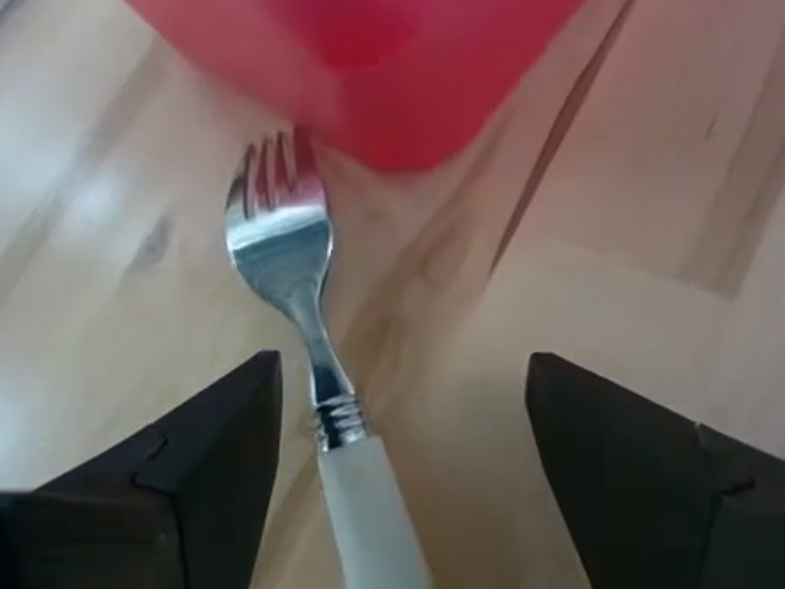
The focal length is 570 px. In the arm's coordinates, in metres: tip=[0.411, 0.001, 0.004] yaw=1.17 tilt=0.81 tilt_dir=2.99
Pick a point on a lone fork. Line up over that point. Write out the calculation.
Lone fork: pixel (320, 377)
Going straight down, the gripper lands at: (417, 388)
Gap right in the image ~ -0.020 m
Gap up in the image ~ 0.002 m
Image right, in the arm's axes = (cos(yaw), sin(yaw)) = (cos(1.17), sin(1.17)) = (0.390, 0.921)
Image up, in the arm's axes = (-sin(yaw), cos(yaw)) = (-0.921, 0.390)
Move = gap right * image right + gap up * image up = -0.020 * (0.390, 0.921) + 0.002 * (-0.921, 0.390) = (-0.010, -0.018) m
Goal = tip + move = (0.411, 0.001) + (-0.010, -0.018) = (0.401, -0.017) m
Length of the move = sqrt((-0.010)**2 + (-0.018)**2) = 0.021 m
Already lined up (within 0.02 m)? 0.021 >= 0.02, so no
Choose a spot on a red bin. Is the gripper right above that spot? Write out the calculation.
Red bin: pixel (368, 41)
Going straight down, the gripper lands at: (417, 388)
Gap right in the image ~ 0.003 m
Gap up in the image ~ 0.041 m
Image right, in the arm's axes = (cos(yaw), sin(yaw)) = (cos(1.17), sin(1.17)) = (0.390, 0.921)
Image up, in the arm's axes = (-sin(yaw), cos(yaw)) = (-0.921, 0.390)
Move = gap right * image right + gap up * image up = 0.003 * (0.390, 0.921) + 0.041 * (-0.921, 0.390) = (-0.037, 0.019) m
Goal = tip + move = (0.411, 0.001) + (-0.037, 0.019) = (0.374, 0.020) m
Length of the move = sqrt((-0.037)**2 + 0.019**2) = 0.042 m
Lined up (within 0.02 m)? 0.042 >= 0.02, so no
